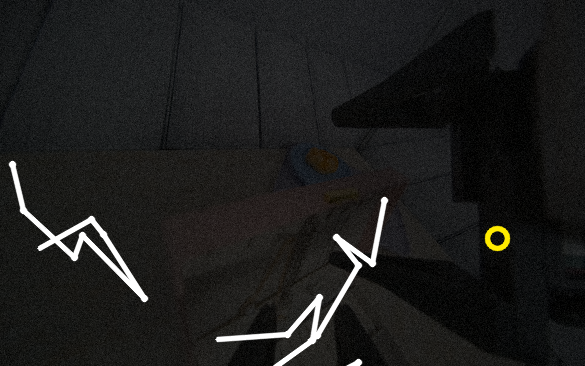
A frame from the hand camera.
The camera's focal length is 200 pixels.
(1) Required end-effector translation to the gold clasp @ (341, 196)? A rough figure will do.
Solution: right: 32 mm, then up: 16 mm, then forward: 75 mm
